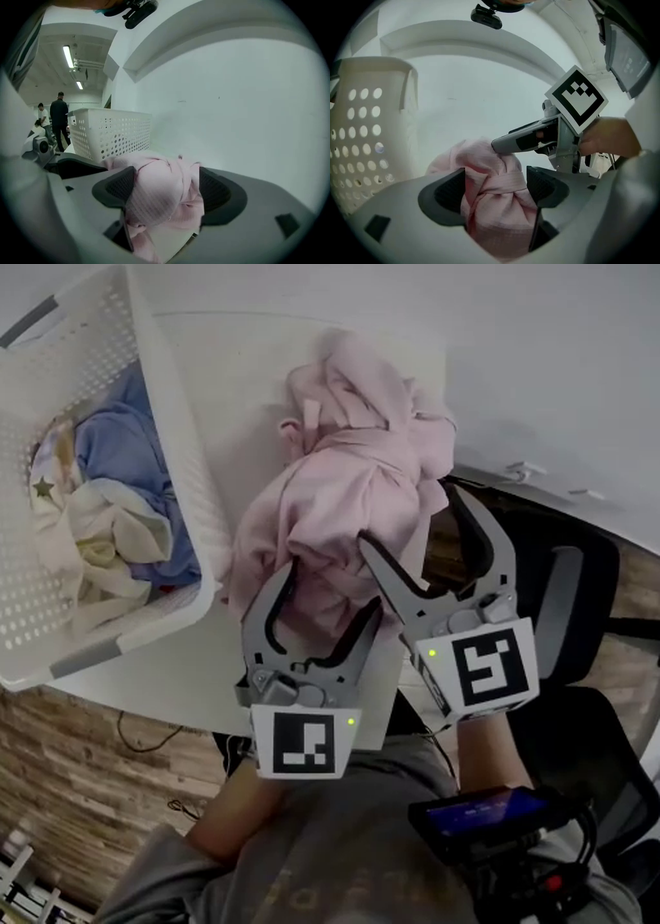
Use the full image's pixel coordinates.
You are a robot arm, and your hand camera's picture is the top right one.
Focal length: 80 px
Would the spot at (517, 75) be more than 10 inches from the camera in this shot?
Yep
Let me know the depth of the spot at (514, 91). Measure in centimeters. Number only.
49.3
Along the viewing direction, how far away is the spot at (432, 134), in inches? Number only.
12.9
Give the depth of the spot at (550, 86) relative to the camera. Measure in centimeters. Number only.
65.4
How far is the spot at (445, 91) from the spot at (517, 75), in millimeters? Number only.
486
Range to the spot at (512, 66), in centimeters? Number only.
46.8
